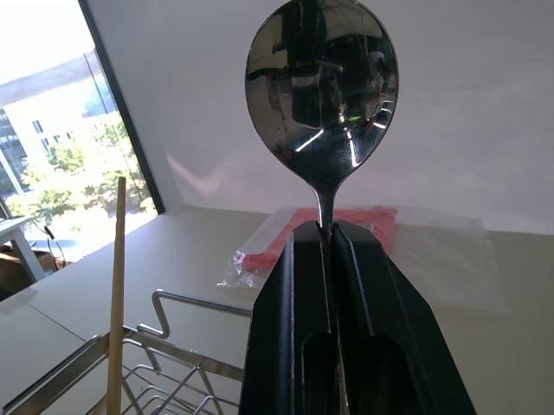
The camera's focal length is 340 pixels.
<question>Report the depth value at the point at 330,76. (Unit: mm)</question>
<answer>102 millimeters</answer>
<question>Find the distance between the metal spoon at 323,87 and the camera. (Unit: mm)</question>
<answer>103 millimeters</answer>
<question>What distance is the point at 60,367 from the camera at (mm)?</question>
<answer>211 millimeters</answer>
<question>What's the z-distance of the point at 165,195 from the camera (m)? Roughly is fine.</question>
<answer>1.00 meters</answer>
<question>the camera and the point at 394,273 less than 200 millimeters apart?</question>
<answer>yes</answer>
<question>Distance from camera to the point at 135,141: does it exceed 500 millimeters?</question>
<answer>yes</answer>
